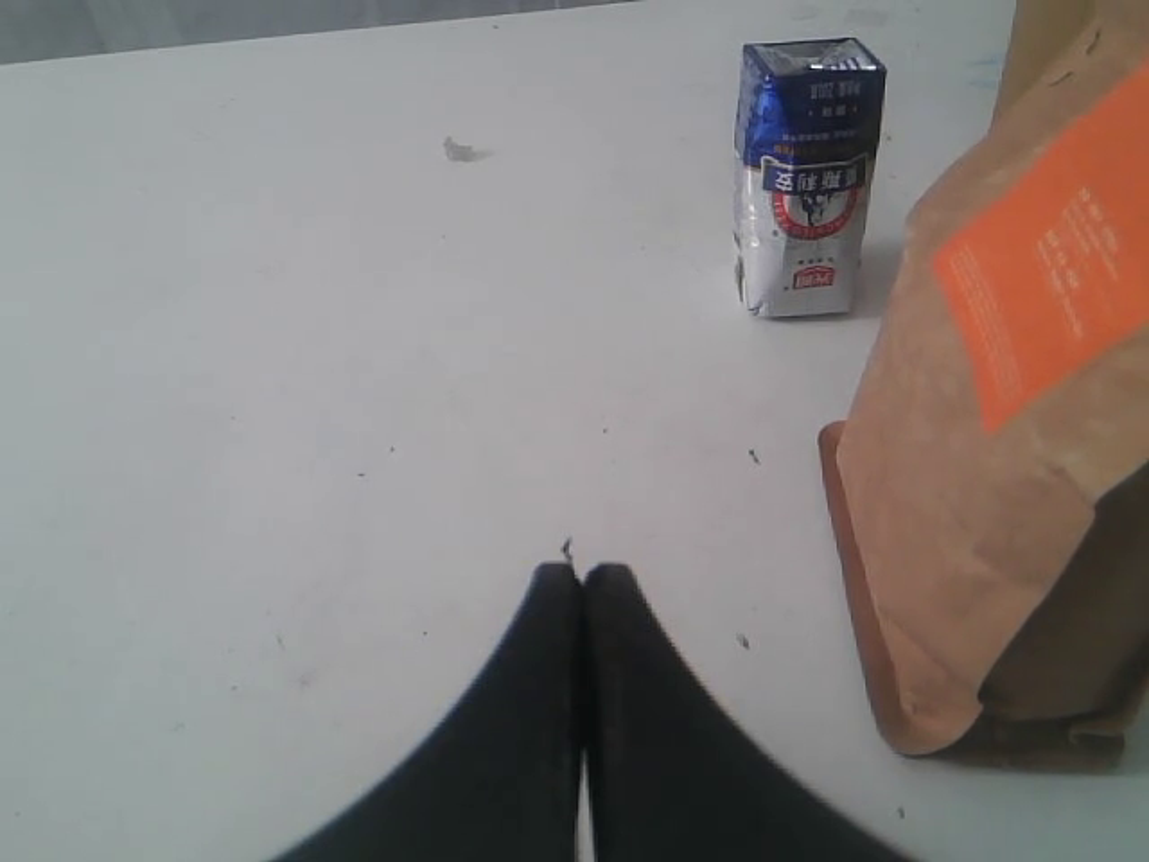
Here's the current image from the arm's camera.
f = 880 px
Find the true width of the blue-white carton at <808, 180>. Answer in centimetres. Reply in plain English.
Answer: A gripper closing on the blue-white carton at <808, 180> needs an opening of about 4.8 cm.
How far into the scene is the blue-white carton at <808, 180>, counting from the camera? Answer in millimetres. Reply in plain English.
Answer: From the lens, the blue-white carton at <808, 180> is about 320 mm away.
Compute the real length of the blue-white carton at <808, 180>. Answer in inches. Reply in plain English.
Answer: At full length, the blue-white carton at <808, 180> measures close to 4.1 in.
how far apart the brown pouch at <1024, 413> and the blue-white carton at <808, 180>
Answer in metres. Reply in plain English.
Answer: Between the brown pouch at <1024, 413> and the blue-white carton at <808, 180>, the distance is 0.166 m.
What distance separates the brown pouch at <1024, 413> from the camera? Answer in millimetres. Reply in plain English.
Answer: From the viewpoint of this photo, the brown pouch at <1024, 413> is 174 mm away.
